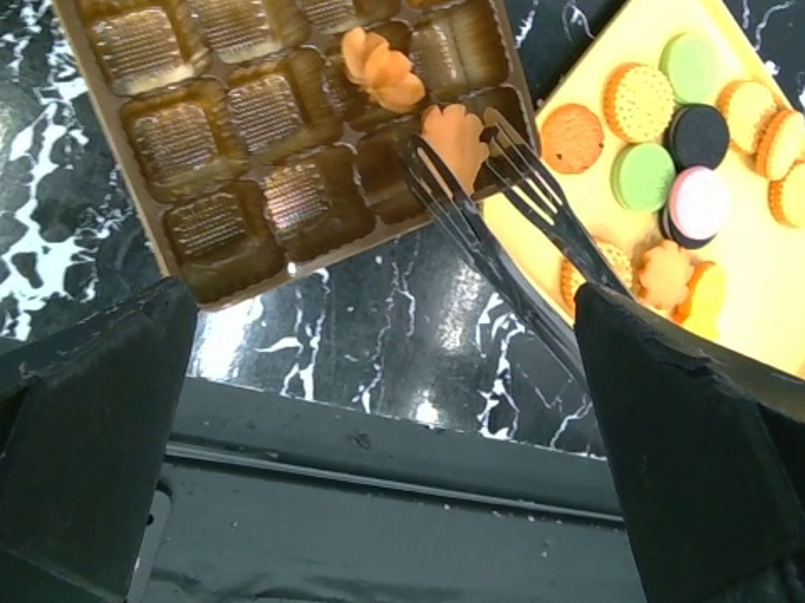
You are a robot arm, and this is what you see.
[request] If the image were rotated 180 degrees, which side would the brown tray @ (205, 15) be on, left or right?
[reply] Right.
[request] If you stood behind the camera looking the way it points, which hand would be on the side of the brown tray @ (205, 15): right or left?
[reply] Left.
